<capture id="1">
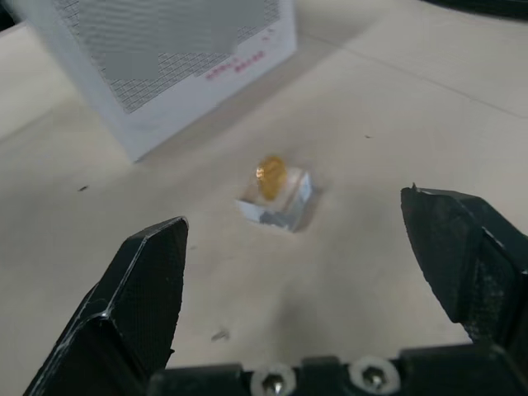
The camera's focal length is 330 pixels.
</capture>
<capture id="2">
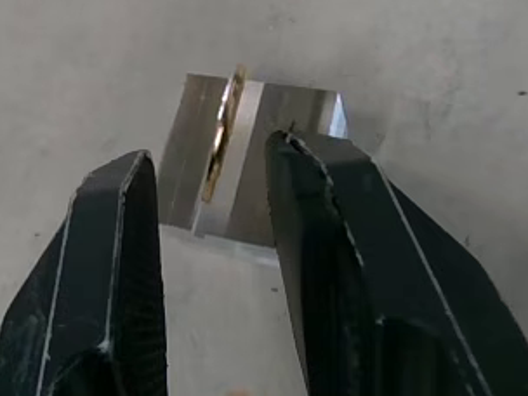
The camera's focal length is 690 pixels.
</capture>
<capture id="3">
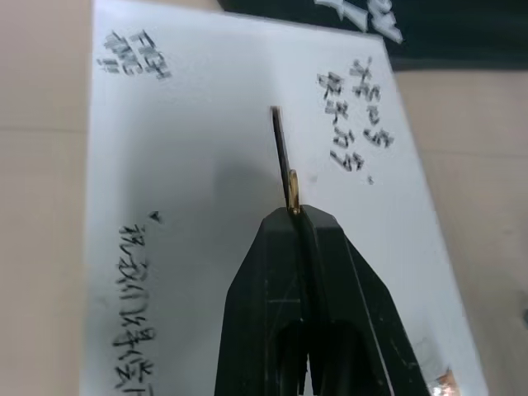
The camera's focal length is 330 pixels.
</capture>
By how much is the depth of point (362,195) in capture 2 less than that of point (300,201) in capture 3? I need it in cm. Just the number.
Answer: 3.9
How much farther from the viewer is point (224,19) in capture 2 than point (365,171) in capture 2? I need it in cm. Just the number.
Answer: 6.8
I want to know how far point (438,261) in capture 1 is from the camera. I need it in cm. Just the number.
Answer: 8.0
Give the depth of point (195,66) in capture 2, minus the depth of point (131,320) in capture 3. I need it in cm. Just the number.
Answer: 5.5
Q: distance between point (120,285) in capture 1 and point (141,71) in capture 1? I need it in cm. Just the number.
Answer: 16.5
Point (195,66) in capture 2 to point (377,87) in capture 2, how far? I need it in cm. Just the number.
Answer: 3.8
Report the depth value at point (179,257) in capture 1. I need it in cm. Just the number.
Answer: 9.4
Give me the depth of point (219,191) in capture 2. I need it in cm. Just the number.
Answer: 12.3
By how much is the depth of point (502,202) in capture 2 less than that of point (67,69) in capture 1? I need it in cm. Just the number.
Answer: 4.9
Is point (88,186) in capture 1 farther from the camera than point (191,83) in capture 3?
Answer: yes
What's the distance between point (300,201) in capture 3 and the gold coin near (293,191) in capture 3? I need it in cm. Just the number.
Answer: 0.5
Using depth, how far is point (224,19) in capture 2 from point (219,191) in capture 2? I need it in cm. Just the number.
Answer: 4.6
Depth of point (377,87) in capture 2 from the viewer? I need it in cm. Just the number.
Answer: 13.6
